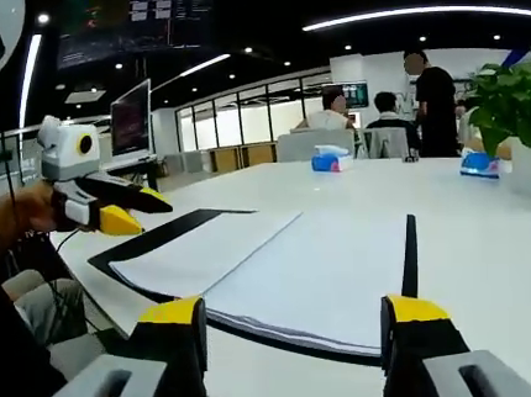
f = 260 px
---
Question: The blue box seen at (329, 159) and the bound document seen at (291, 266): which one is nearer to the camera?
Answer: The bound document.

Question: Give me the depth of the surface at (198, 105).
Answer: 18.4ft.

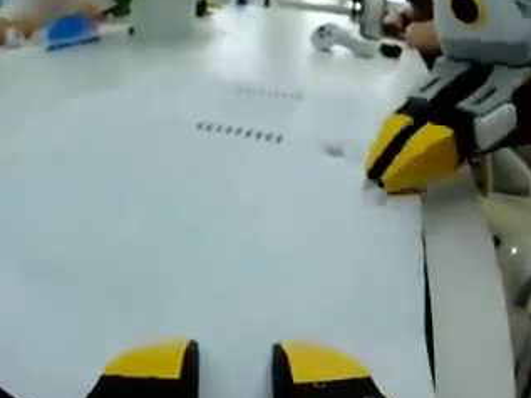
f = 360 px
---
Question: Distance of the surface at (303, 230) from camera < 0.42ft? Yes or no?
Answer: No.

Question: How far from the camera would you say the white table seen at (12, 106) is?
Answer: 1.1ft.

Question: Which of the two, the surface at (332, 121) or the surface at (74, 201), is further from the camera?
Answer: The surface at (332, 121).

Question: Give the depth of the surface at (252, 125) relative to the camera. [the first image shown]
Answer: 18.6ft.

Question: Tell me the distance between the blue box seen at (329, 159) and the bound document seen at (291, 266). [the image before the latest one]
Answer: 2.3ft.

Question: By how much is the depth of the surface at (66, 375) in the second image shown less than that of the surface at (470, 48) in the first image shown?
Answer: 10.3ft.

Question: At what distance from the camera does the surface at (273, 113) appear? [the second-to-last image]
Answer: 18.3ft.

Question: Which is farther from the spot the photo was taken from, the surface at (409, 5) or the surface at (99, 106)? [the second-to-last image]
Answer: The surface at (99, 106).

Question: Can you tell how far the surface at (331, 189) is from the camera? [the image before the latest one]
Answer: 2.2ft.

